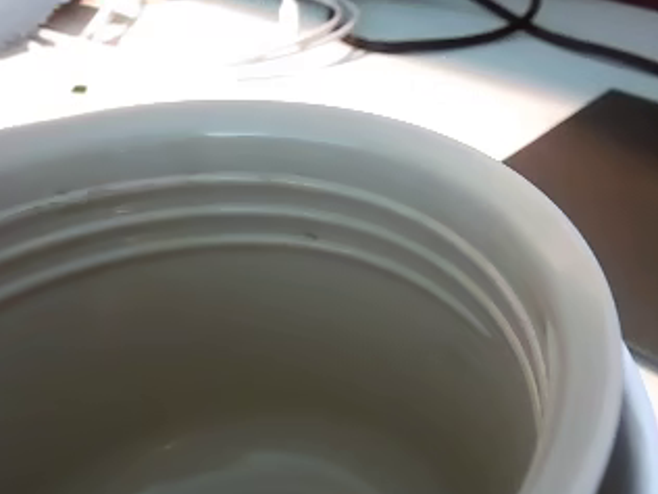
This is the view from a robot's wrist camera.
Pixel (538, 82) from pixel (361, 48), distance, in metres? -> 0.103 m
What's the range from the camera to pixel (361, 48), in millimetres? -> 396 mm
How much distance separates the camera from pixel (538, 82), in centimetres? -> 35.8 cm
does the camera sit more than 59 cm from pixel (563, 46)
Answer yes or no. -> No
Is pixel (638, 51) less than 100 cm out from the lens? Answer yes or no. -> Yes
